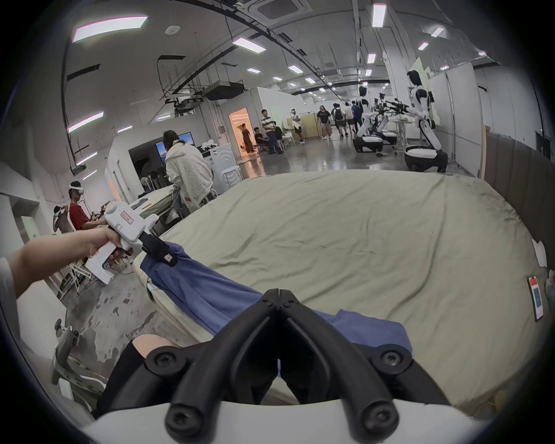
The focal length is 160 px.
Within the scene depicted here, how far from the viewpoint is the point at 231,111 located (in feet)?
21.532

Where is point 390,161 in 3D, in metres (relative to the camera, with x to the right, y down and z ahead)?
(2.151, -1.153, 2.506)

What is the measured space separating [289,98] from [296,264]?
899.2 centimetres

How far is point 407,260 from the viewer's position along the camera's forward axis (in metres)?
0.334

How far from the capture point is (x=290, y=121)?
23.093 feet

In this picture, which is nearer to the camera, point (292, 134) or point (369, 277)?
point (369, 277)

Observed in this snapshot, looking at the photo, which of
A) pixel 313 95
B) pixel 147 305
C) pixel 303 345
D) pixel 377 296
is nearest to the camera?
pixel 303 345

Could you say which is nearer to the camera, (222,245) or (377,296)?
(377,296)

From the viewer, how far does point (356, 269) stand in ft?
1.214

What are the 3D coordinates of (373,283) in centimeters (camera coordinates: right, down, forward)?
(22.1, 14.1, 32.0)

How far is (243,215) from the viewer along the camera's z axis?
0.789m

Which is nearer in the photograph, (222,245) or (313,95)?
(222,245)

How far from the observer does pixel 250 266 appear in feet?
1.558

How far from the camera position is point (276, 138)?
609.6cm

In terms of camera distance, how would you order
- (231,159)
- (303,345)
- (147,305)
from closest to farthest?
(303,345) < (147,305) < (231,159)

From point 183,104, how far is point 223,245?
814.2 centimetres

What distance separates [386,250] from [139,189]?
705.9cm

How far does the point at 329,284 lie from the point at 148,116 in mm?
8350

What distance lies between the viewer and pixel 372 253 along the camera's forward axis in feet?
1.289

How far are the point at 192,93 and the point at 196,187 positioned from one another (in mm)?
6881

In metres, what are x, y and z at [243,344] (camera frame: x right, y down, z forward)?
(-0.016, 0.058, 0.063)

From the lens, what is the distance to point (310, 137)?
709.8 centimetres

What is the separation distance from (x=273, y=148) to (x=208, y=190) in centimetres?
561.2
